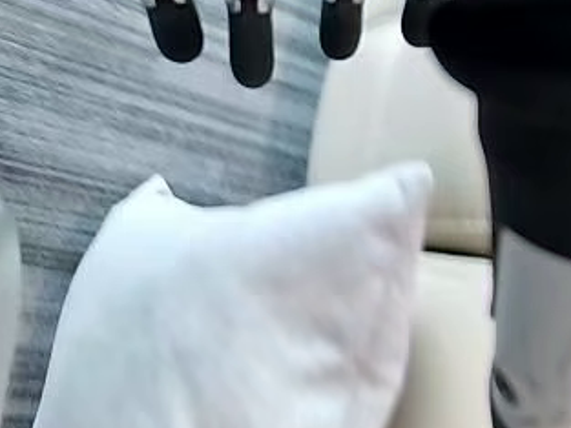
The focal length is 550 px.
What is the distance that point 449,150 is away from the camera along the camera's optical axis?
1.205ft

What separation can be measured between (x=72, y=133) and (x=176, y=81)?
12.0 centimetres

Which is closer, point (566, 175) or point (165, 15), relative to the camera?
point (566, 175)

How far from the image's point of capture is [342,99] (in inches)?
21.05

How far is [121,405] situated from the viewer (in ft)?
1.125

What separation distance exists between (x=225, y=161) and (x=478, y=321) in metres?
0.358

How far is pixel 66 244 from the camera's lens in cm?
54.2

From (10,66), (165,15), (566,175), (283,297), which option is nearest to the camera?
(566,175)

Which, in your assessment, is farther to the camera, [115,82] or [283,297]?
[115,82]

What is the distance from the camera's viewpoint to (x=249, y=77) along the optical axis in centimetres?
17.4

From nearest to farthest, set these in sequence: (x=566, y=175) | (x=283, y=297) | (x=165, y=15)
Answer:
(x=566, y=175), (x=165, y=15), (x=283, y=297)

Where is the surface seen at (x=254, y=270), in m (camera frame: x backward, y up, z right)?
(-0.301, -0.029, -0.017)

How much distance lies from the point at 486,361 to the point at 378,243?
0.329 ft

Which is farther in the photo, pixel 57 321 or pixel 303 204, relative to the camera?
pixel 57 321

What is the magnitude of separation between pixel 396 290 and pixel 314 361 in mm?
55

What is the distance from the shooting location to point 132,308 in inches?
14.28

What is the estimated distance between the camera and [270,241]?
11.80 inches

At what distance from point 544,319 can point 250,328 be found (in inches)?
9.06

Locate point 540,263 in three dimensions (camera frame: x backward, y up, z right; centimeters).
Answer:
(-7.2, -0.6, 3.3)

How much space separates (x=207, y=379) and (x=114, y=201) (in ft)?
1.006

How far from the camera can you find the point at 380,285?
0.928ft

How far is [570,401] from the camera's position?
8.0 cm

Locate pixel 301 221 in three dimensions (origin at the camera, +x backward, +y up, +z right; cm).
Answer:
(-29.8, -0.3, 0.9)
